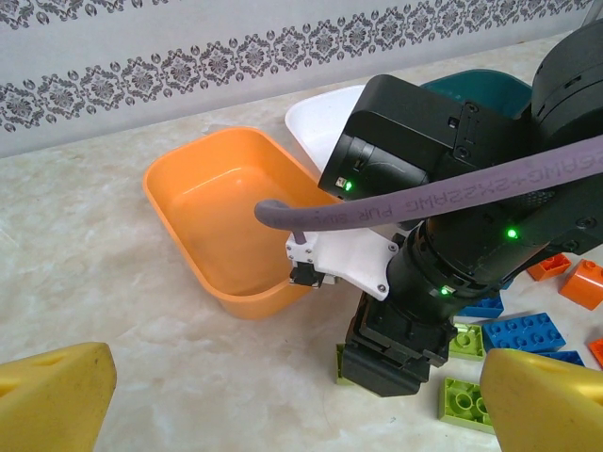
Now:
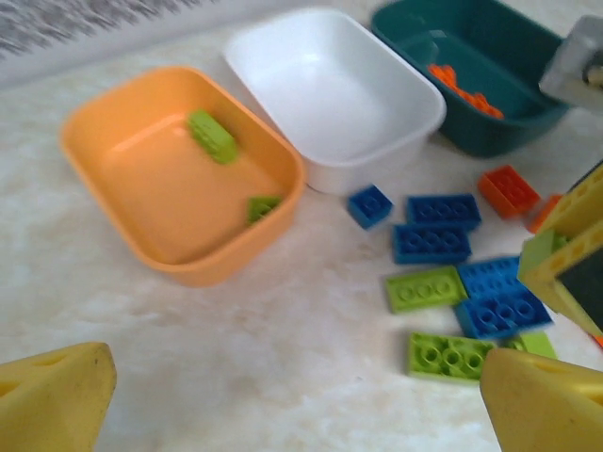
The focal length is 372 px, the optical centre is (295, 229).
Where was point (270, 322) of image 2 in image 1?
[313, 358]
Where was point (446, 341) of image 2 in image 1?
[478, 389]
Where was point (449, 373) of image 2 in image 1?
[482, 421]
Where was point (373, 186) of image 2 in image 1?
hidden
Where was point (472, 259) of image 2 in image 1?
[502, 315]
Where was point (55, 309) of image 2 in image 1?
[121, 329]
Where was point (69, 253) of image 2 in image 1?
[136, 281]
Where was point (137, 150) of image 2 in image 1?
[201, 195]
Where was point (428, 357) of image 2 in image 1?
[460, 403]
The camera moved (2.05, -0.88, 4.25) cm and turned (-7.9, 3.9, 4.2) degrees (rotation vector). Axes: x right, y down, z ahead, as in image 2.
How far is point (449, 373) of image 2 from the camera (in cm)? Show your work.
In image 1: (482, 421)
Lens distortion: small
Without the rotation = (482, 421) rotated by (7.9, -3.9, -4.2) degrees = (453, 344)
Parallax in y = 344 - 373 = -29 px
Pixels from centre = 344 - 229 = 115 px
Depth = (focal length * move down - pixels from centre * move ahead) / parallax = (372 * (-0.88) - 115 * 4.25) / (-29) = (-327.36 - 488.75) / (-29) = -816.11 / (-29) = 28.1 cm
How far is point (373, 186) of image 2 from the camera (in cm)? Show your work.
In image 1: hidden, so can't triangulate
Depth by eye ~ 36.4 cm
